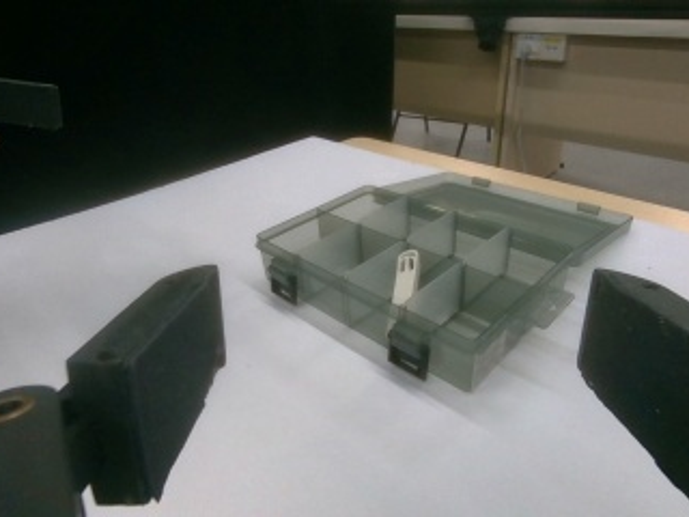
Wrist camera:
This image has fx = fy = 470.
Query: I need the depth offset of point (259, 113) relative to point (149, 67), please. [mm] Reply in plain English.
Result: 156 mm.
Query: In terms of distance to the camera, which is greater: point (384, 259) or point (85, 175)? Reply in plain English.
Result: Point (85, 175) is more distant.
Query: the camera and the box near (442, 263) less than 490 mm apart? Reply YES or NO.
Result: YES
Query: Guess how far point (289, 337) is from the lens. [mm] Reply in plain English.
Result: Depth: 317 mm.
Query: point (69, 240) or point (479, 102) nearer to camera
Reply in plain English.
Result: That's point (69, 240).
